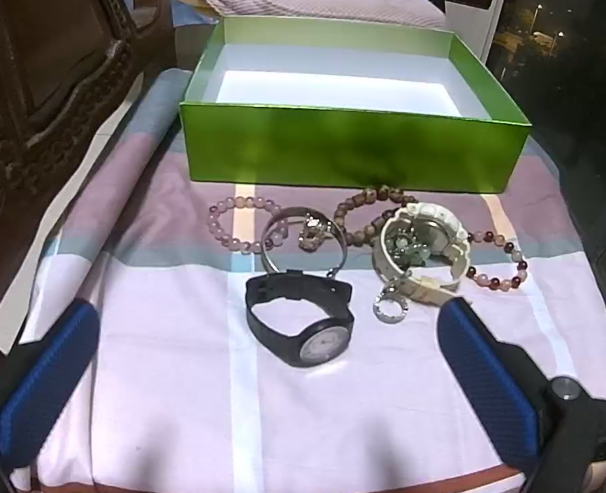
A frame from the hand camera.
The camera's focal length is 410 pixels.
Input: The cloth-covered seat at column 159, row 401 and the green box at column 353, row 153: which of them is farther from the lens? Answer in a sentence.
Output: The green box is farther.
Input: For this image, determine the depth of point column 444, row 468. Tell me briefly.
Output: 7.6 inches from the camera.
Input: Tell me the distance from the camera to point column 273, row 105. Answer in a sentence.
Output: I'd estimate 10.7 inches.
